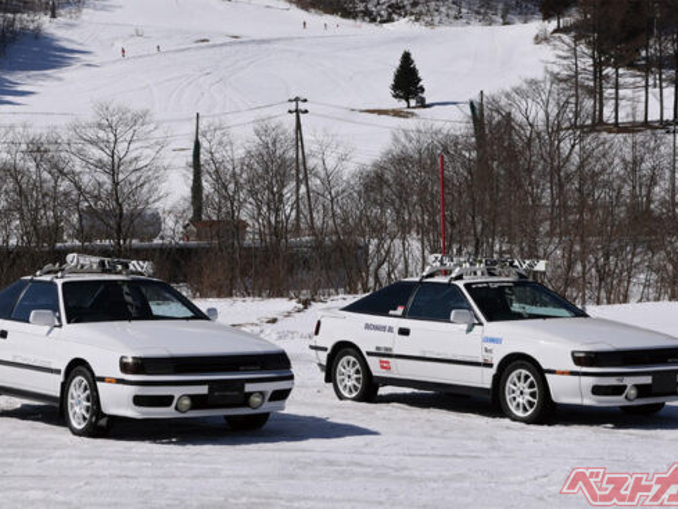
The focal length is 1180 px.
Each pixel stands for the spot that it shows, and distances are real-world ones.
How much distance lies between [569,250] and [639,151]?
2155 centimetres

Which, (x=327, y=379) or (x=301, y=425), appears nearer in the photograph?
(x=301, y=425)

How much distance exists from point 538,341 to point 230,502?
4.79 m

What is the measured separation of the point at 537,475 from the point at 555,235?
125ft

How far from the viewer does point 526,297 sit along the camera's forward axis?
12800 mm

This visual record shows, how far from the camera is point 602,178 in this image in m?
52.9

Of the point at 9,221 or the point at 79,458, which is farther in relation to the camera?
the point at 9,221

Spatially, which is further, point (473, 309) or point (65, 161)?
point (65, 161)

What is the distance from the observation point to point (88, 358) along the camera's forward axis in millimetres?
10396

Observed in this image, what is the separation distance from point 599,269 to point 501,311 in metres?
34.0

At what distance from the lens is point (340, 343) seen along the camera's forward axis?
45.6 ft

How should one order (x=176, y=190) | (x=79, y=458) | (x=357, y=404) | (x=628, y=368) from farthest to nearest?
(x=176, y=190), (x=357, y=404), (x=628, y=368), (x=79, y=458)

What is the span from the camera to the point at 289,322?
83.9ft

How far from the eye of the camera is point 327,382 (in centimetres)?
1400

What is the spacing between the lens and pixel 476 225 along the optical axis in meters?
49.2

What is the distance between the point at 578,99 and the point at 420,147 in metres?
12.5

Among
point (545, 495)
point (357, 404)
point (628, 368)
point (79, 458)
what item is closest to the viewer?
point (545, 495)

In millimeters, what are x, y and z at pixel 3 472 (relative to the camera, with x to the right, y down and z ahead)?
(-2534, 1644, 8843)

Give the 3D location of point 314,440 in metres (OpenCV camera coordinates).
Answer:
(-0.22, 1.66, 10.51)

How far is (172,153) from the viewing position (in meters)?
79.1

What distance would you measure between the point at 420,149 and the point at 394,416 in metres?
45.8

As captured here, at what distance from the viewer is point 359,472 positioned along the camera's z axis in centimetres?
882

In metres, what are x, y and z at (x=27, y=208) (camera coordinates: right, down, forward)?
(-14.58, -2.14, 54.76)
